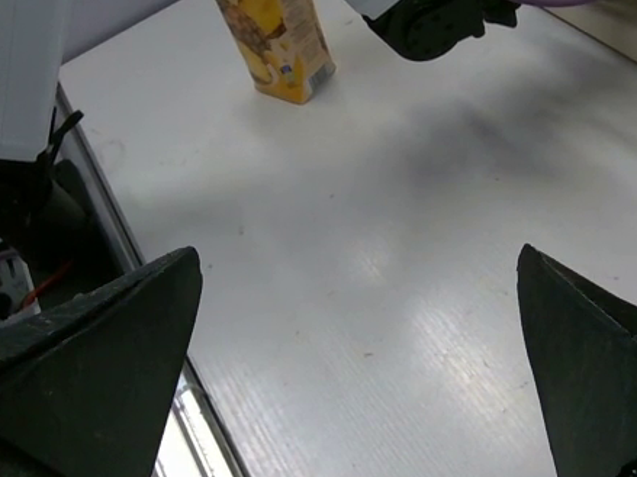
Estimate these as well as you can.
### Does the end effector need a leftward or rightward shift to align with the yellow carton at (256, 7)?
The yellow carton at (256, 7)? left.

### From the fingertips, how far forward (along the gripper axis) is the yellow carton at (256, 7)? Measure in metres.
0.35 m more.

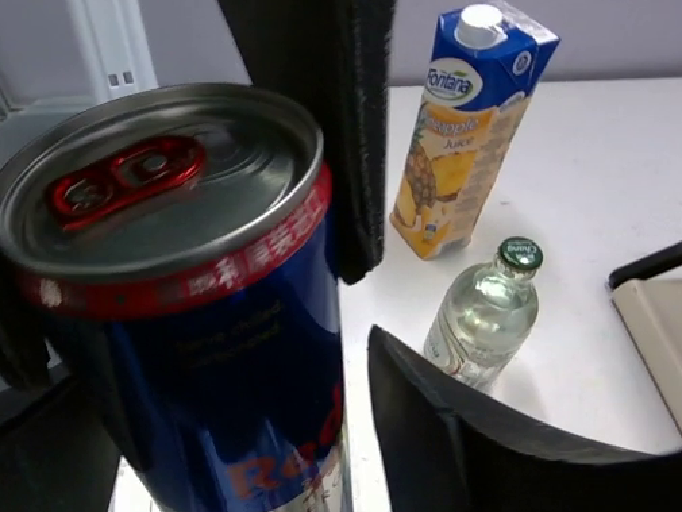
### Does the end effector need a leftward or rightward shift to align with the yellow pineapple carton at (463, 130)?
The yellow pineapple carton at (463, 130)? right.

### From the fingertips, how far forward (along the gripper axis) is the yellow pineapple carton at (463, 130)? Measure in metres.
0.28 m more.

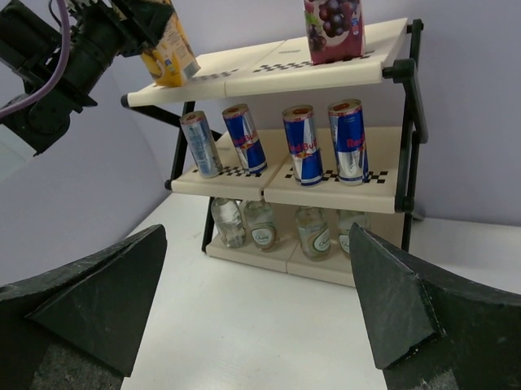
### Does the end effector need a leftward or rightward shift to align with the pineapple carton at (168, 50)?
The pineapple carton at (168, 50)? left.

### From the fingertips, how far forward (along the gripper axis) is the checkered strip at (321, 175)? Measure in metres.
0.30 m more.

